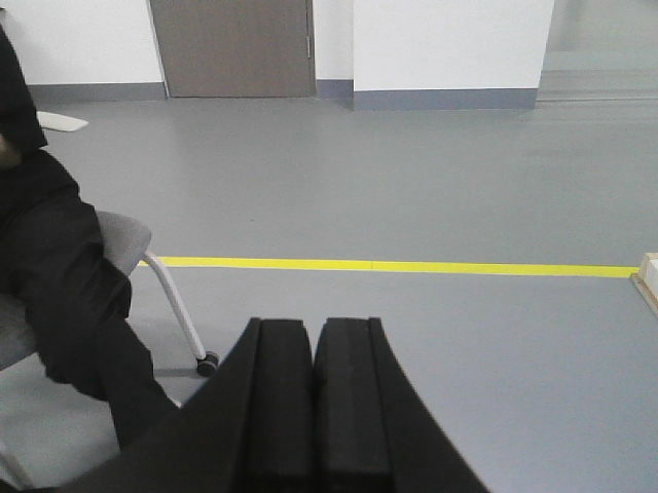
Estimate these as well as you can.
### I need to know if pixel column 631, row 126 is closer than 1 m to the camera. Answer yes or no.
No.

### Where along the depth axis is pixel column 219, row 129, counting from the camera in metres?
Maybe 2.66 m.

### Can you estimate how far pixel column 604, row 99 is from pixel column 590, row 327 in metres?
Roughly 1.86 m in a straight line.

### Does the camera see pixel column 107, row 372 at a greater distance than pixel column 590, row 327? Answer yes or no.
No.

### What's the depth to pixel column 430, row 183 in metres?
Close to 2.05 m.

